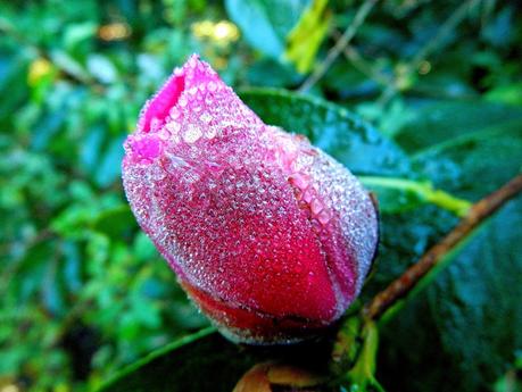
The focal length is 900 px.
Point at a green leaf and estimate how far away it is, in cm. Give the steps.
Location: (331, 130)
Edges: (245, 91), (411, 173)
Size in the image = sqrt((411 - 245)^2 + (173 - 91)^2) = 185 px
Physical size ≈ 2.8 cm
Distance from the camera = focal length * physical size / size in the image = 900 * 2.8 / 185 = 13.6 cm
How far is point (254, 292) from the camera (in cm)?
9.7
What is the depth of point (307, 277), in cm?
9.9
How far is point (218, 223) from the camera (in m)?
0.094
